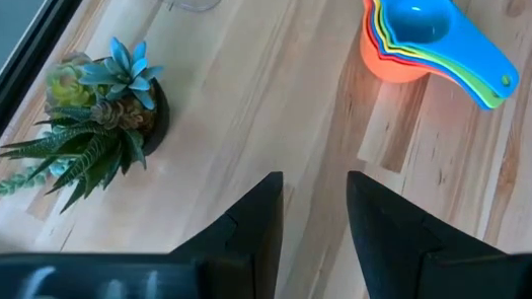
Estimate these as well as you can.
(1) Operator question: is the small potted succulent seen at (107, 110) to the gripper's left in this view? Format: JSON
Solution: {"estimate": true}
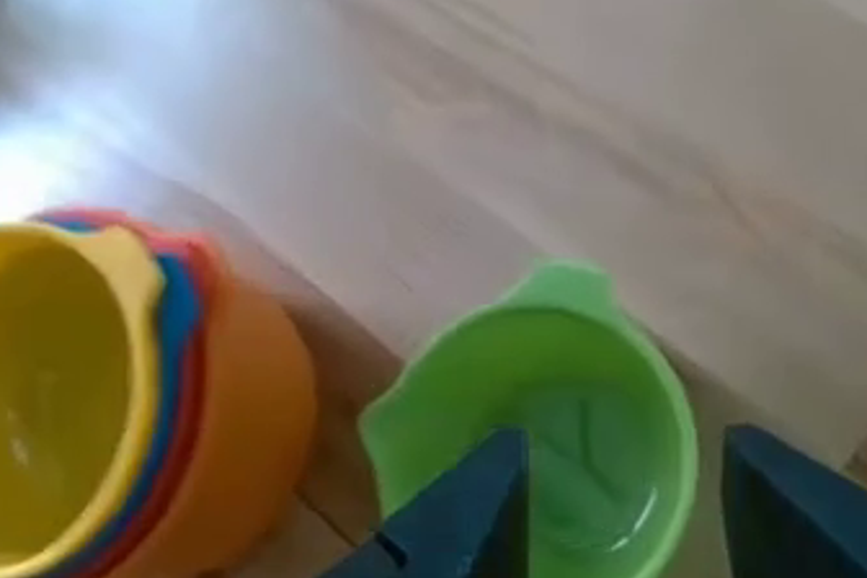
(2) Operator question: is the green cup to the gripper's left in this view? Format: JSON
Solution: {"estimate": true}
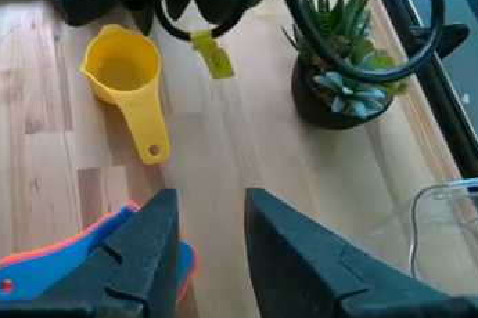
(3) Operator question: is the yellow cup to the gripper's left in this view? Format: JSON
Solution: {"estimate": true}
